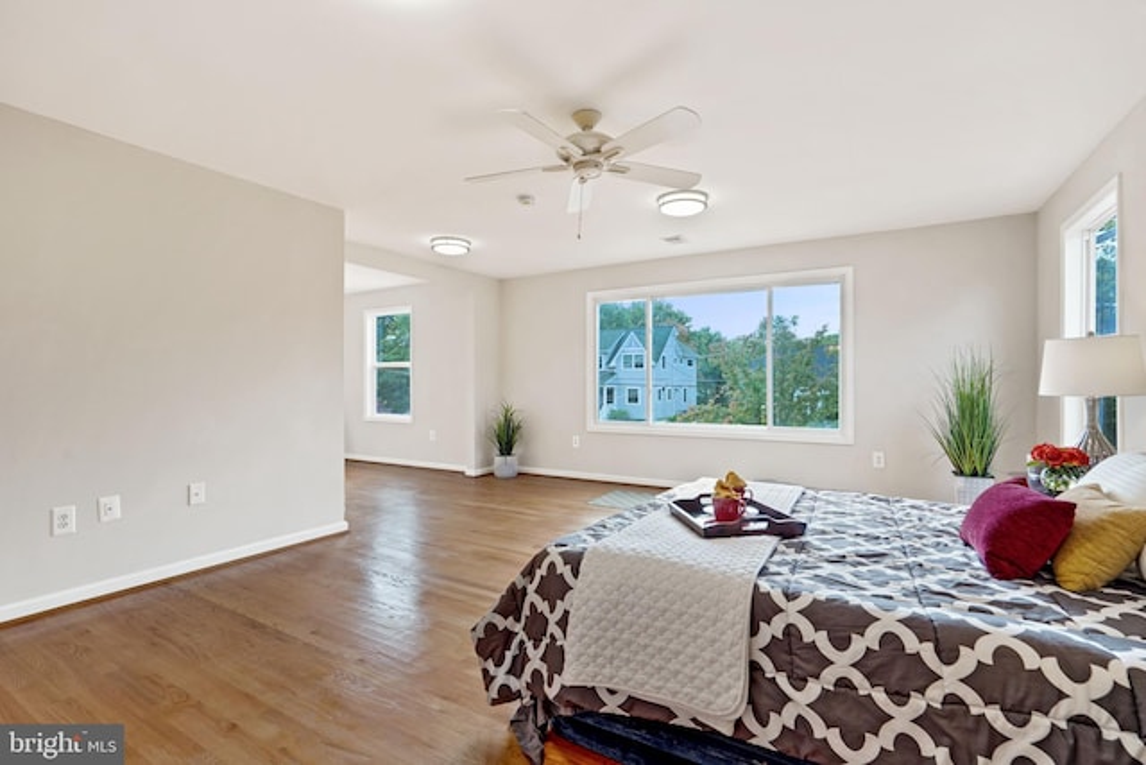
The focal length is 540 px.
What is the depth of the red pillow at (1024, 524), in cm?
147.9
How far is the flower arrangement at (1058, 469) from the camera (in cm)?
234.8
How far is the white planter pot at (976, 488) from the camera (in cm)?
382.2
